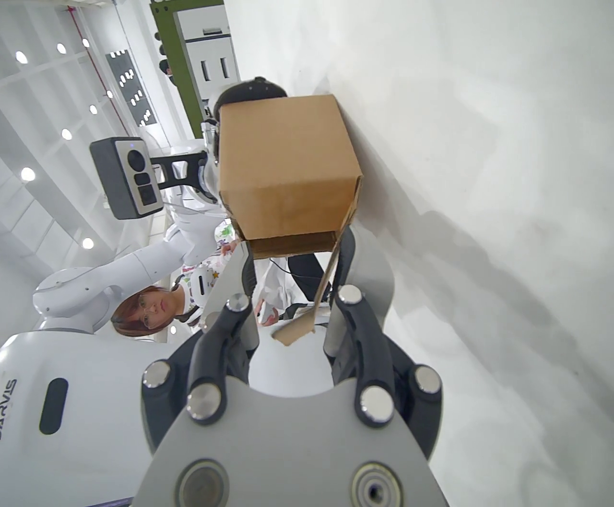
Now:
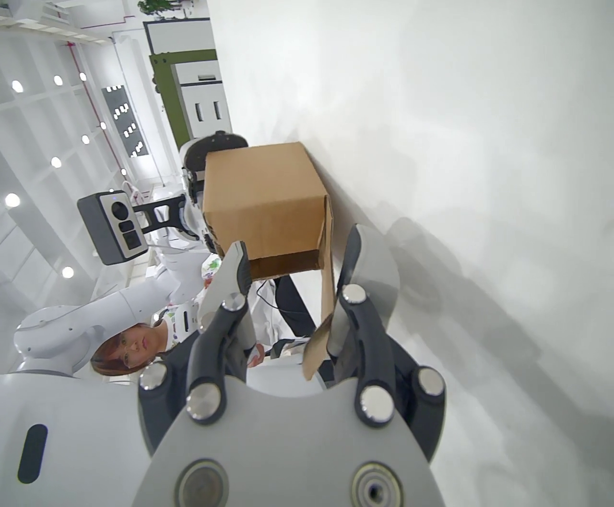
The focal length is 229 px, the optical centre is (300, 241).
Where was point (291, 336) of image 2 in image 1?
[304, 300]
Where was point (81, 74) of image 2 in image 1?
[84, 40]
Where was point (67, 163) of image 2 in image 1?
[77, 135]
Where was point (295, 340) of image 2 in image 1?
[308, 304]
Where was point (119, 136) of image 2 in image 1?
[126, 104]
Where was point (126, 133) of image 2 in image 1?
[133, 101]
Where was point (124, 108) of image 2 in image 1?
[130, 75]
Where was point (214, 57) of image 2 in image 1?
[220, 4]
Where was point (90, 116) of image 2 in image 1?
[96, 85]
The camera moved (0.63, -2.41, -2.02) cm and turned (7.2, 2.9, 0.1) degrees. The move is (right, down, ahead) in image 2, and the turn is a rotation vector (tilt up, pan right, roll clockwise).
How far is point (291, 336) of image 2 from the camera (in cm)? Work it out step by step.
In image 1: (304, 300)
Lens distortion: small
Corrected for the turn = (304, 300) rotated by (-7.2, -2.9, -0.1) degrees = (292, 332)
Parallax in y = 332 - 336 = -4 px, too small to triangulate
Estimated depth ≈ 83.8 cm
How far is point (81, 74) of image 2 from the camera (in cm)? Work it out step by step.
In image 1: (84, 40)
Lens distortion: too large to triangulate
Estimated depth ≈ 498.6 cm
